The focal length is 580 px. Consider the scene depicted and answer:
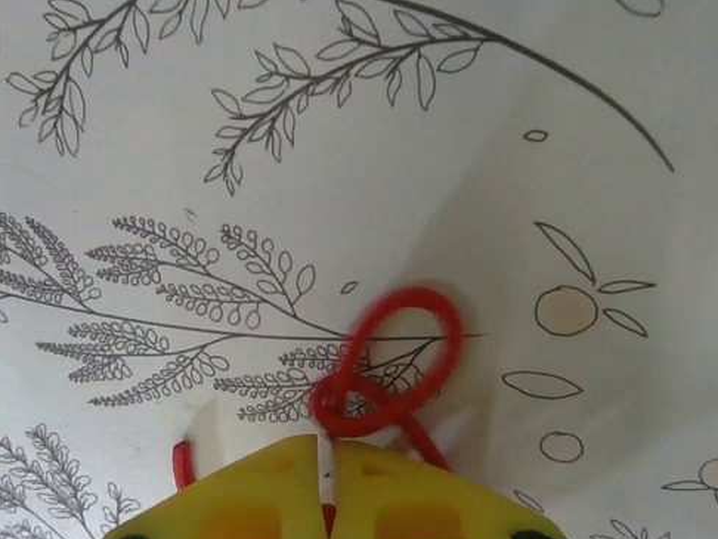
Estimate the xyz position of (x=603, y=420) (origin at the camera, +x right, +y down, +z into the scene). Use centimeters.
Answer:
(3.7, 2.3, 9.0)

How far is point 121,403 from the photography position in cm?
10.2

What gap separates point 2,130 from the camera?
0.088 m

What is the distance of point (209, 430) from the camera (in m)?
0.101

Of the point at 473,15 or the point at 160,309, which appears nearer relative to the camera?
the point at 473,15

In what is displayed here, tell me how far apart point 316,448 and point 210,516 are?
0.020 m

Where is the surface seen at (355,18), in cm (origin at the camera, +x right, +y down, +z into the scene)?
(-0.1, -3.4, 7.6)

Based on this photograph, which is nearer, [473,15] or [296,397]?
[473,15]

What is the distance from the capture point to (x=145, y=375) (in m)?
0.099

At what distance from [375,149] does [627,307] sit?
4.2 centimetres

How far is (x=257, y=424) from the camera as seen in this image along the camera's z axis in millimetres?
99

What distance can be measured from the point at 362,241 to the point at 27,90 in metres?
0.058

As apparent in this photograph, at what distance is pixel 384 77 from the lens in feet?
0.256

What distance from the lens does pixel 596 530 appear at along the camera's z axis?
0.096m

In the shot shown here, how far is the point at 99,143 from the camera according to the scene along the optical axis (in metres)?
0.087

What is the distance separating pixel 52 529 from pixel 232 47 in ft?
0.332

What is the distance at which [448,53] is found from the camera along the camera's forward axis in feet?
0.250

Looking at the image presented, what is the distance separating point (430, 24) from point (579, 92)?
0.070 feet

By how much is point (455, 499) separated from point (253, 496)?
0.025 m

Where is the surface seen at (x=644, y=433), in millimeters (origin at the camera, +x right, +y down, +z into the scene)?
(43, 24, 89)
